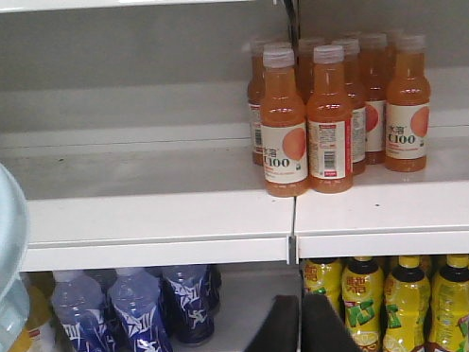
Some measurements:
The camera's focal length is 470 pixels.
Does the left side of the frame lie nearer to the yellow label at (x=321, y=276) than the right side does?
no
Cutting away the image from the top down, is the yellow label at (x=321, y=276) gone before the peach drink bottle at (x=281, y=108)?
no
